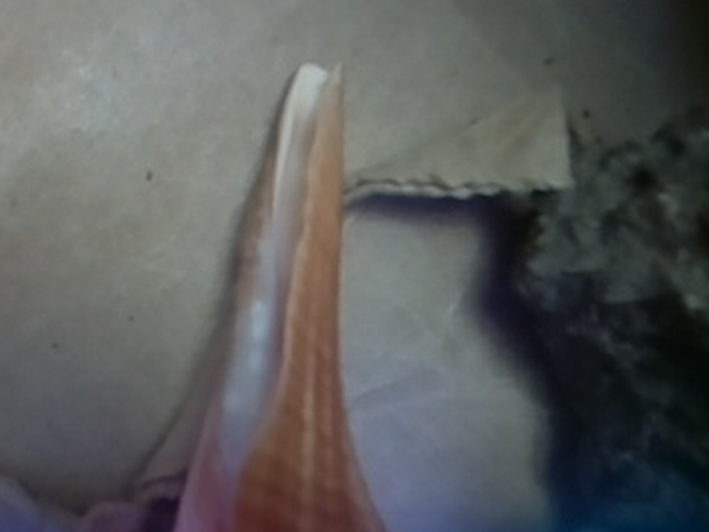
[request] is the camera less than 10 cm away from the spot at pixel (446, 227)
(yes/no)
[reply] Yes
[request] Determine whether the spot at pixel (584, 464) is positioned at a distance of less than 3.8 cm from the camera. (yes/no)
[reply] No
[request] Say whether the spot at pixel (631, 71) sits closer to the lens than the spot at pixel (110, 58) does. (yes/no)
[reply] No
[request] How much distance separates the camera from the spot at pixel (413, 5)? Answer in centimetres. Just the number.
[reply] 7.6
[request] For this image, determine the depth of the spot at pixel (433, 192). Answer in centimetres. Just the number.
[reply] 7.3
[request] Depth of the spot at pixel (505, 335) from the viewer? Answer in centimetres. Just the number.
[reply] 7.8
